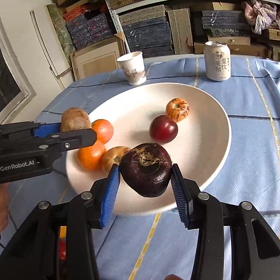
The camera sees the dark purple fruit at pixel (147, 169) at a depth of 11.3 centimetres.
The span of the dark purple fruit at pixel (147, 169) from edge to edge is 4.1 centimetres.
